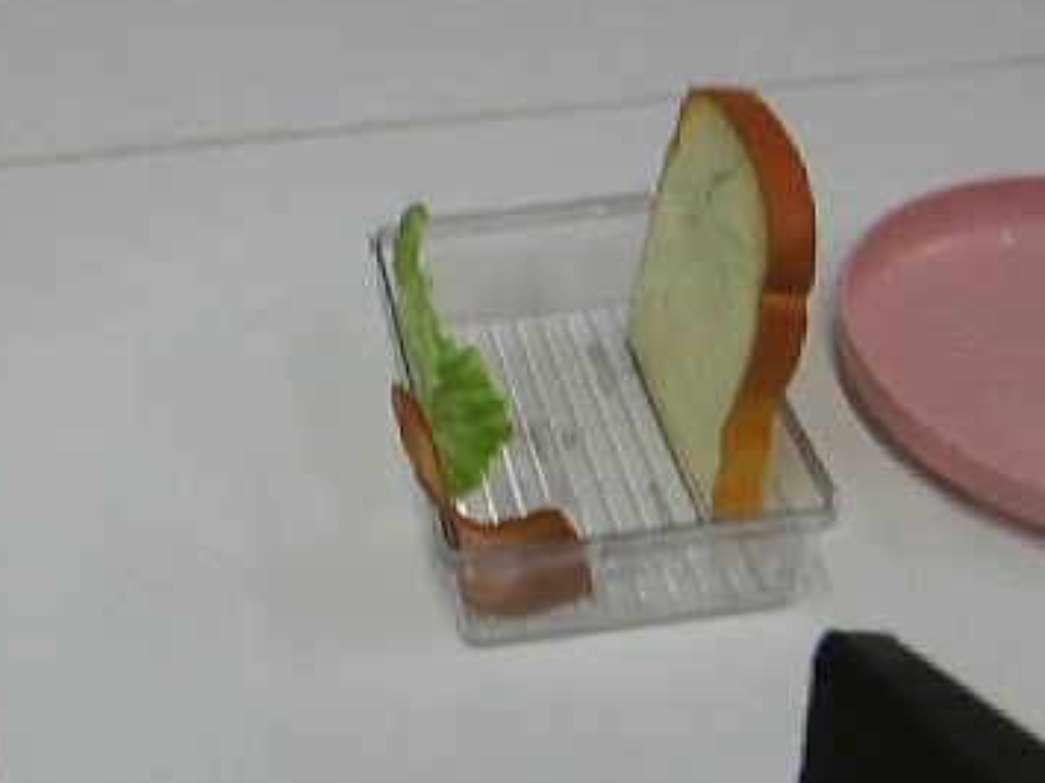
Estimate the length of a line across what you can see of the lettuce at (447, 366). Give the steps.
Physical span: about 9.8 cm
Edge pixels: (397, 236), (488, 472)
Apparent span = sqrt((488 - 397)^2 + (472 - 236)^2) = 253 px
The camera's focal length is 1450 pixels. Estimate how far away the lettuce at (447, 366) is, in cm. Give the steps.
Distance = focal length * physical span / apparent span = 1450 * 9.8 / 253 = 56.2 cm
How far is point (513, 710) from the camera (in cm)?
47.9
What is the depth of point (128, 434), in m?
0.587
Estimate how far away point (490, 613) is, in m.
0.496
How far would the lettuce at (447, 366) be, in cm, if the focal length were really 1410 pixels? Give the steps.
Distance = focal length * physical span / apparent span = 1410 * 9.8 / 253 = 54.6 cm
